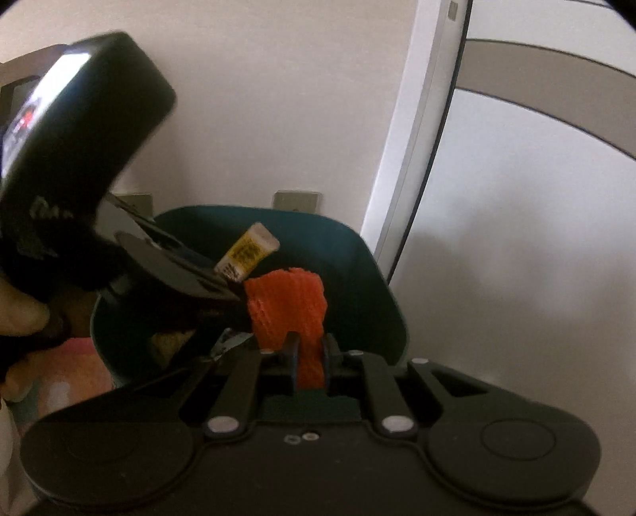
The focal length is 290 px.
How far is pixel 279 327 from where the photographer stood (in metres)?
0.136

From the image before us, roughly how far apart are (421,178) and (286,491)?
1.742 ft

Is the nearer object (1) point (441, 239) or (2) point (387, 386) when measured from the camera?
(2) point (387, 386)

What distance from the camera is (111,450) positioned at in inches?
1.69

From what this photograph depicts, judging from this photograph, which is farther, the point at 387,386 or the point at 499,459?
the point at 387,386

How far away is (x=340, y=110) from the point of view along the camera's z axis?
45.4 cm

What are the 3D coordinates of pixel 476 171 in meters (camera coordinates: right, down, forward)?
(0.235, -0.147, 0.380)

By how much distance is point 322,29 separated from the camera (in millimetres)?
361

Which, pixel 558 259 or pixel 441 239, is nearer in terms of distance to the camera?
pixel 558 259

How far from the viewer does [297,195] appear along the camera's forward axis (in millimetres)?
525

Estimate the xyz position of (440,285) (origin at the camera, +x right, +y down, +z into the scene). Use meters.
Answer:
(0.210, 0.019, 0.475)

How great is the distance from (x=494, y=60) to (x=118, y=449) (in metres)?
0.512

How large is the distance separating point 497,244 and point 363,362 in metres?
0.360

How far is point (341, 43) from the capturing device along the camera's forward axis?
1.254 feet

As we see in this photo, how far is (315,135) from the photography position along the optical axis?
0.471 m

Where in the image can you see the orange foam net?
(286, 305)

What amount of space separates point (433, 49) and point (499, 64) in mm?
117

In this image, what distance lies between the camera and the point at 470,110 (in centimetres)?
36.7
